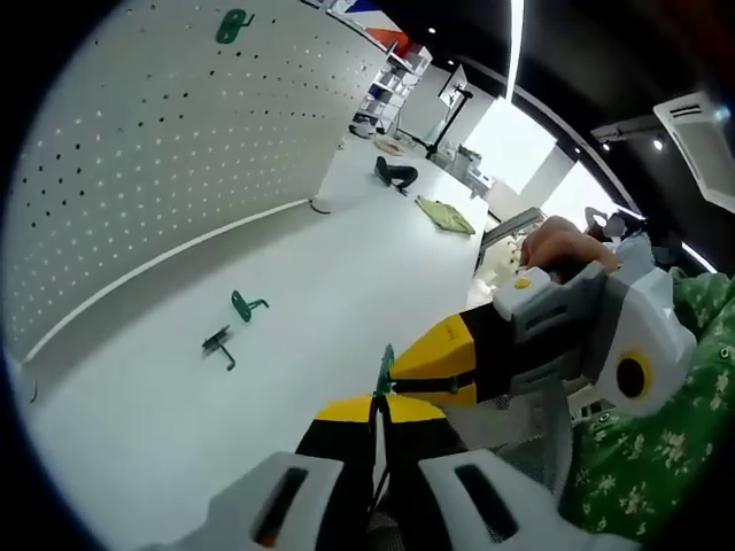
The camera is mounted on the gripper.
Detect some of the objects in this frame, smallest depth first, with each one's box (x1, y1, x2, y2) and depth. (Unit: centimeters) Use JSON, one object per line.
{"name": "black handheld tool", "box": [374, 156, 418, 195], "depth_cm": 78.1}
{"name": "yellow-green cloth", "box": [416, 195, 475, 235], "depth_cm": 85.5}

